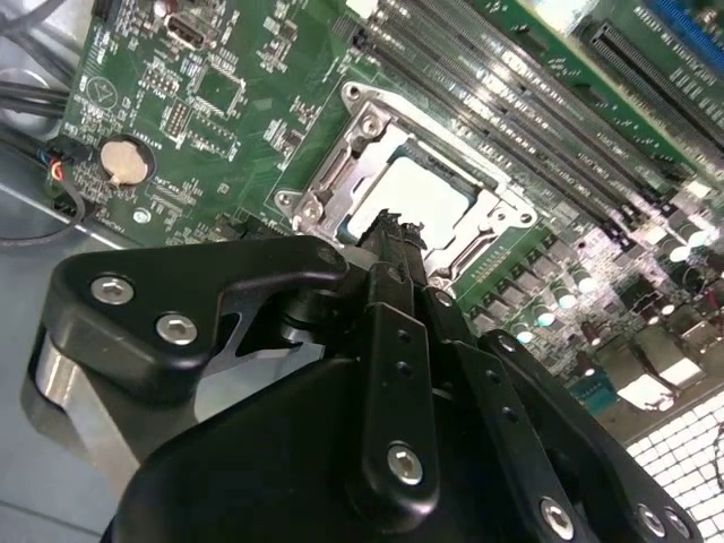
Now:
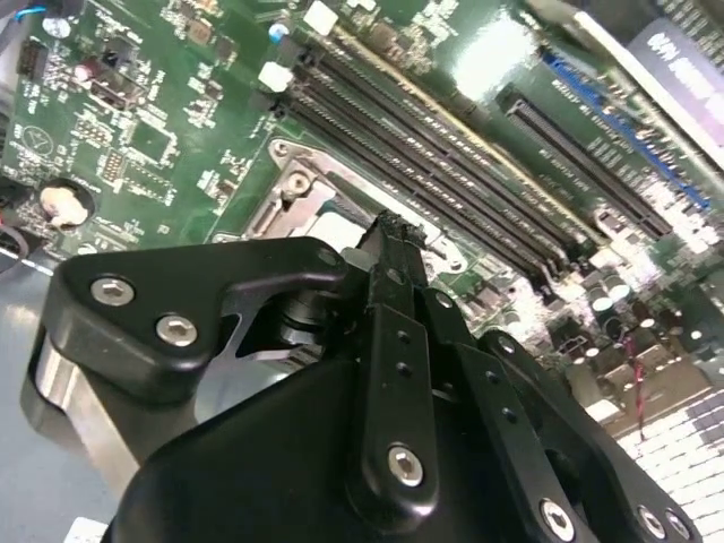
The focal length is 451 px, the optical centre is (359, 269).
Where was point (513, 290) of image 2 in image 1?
[582, 245]
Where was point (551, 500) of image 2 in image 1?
on the gripper
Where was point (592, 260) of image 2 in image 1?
[672, 201]
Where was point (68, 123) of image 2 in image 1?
[136, 73]
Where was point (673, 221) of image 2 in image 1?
out of view
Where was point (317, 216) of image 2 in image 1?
[387, 164]
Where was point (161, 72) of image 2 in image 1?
[235, 13]
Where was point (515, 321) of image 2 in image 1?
[586, 278]
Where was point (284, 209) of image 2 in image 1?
[354, 157]
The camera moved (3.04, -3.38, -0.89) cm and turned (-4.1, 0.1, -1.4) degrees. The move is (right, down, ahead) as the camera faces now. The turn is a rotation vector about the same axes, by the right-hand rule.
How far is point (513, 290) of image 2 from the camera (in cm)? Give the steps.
In image 1: (582, 245)
Lens distortion: small
With the camera's turn undone = (582, 245) rotated by (4.1, -0.1, 1.4) degrees = (583, 218)
Shift in y = 218 - 290 = -72 px
Pixels from centre = 218 - 269 = -51 px
Depth = (focal length * move down - pixels from centre * move ahead) / shift = (451 * (-3.38) - (-51) * (-0.89)) / (-72) = (-1524.38 - 45.39) / (-72) = -1569.77 / (-72) = 21.8 cm
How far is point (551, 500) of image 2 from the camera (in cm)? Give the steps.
In image 1: it moves with the camera, so can't triangulate
Estimated depth: about 6.7 cm
